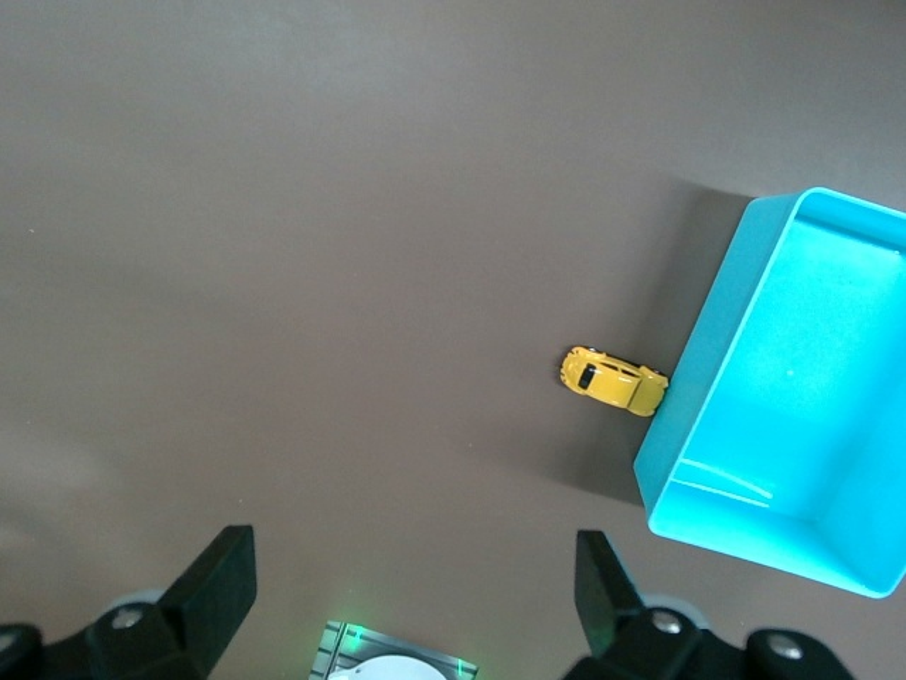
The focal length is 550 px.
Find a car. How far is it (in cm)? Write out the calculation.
Pixel: (612, 380)
Edges: (562, 361), (661, 398)
Size in pixels = √((661 - 562)² + (398 - 361)²) = 106 px
True size ≈ 10.6 cm
Distance = focal length · true size / size in pixels = 550 · 10.6 / 106 = 55.0 cm
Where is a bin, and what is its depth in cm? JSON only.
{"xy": [793, 411], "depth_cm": 56.8}
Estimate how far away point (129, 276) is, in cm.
56.4
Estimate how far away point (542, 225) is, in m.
0.529
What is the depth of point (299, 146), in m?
0.520
